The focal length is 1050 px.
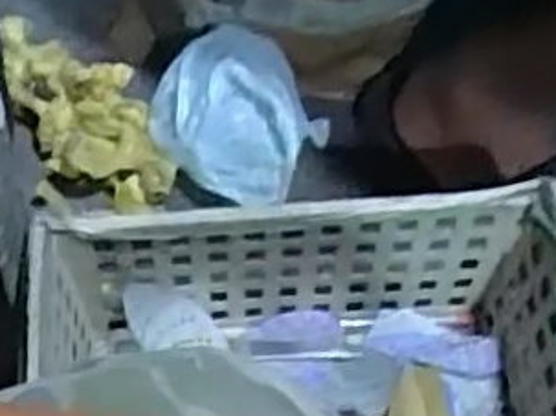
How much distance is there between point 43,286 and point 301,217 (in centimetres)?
16.9

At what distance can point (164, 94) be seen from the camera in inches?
33.04

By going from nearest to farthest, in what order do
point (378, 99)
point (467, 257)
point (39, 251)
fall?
point (39, 251) → point (467, 257) → point (378, 99)

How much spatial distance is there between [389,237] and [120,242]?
17.3 cm

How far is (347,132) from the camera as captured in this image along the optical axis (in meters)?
0.920

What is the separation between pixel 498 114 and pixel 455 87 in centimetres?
3.9

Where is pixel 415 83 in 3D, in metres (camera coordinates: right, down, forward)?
(0.102, -0.093, 0.803)

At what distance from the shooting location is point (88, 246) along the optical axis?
26.18 inches

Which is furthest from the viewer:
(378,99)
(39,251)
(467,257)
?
(378,99)

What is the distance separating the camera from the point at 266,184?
0.796 meters

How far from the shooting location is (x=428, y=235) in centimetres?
68.8

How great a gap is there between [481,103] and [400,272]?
0.137 metres

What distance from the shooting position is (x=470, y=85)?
2.495ft

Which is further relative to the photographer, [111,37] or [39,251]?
[111,37]

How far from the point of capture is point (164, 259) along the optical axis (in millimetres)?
687

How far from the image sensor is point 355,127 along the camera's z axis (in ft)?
3.009

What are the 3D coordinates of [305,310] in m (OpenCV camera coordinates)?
(0.019, 0.073, 0.752)

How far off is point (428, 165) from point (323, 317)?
145 millimetres

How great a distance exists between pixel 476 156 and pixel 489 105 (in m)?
0.043

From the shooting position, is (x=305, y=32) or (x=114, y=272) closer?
(x=114, y=272)

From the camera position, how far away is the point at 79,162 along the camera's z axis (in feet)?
2.823

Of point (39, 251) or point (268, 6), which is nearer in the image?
point (39, 251)

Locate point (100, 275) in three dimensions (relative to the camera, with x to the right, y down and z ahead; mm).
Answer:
(-119, 45, 694)
